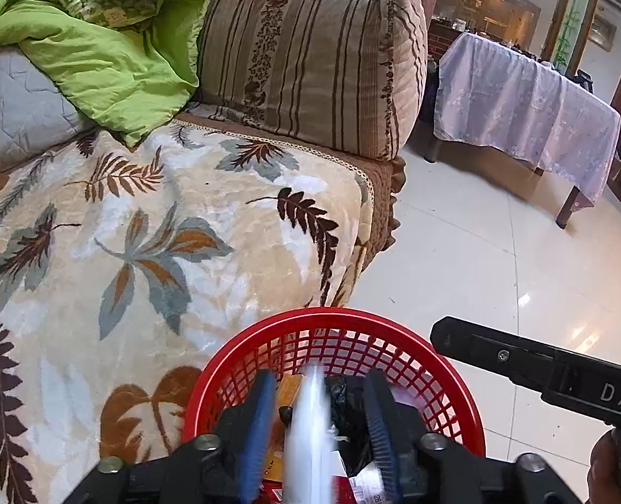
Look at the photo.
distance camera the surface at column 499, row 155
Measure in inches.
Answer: 81.6 in, roughly.
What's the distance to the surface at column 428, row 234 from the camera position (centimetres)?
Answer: Around 115.5 cm.
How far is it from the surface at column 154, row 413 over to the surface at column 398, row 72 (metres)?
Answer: 0.511 m
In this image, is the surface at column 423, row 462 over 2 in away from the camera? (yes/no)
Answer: yes
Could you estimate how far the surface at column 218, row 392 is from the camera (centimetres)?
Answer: Its depth is about 21.3 cm.
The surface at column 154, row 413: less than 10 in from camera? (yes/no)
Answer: yes
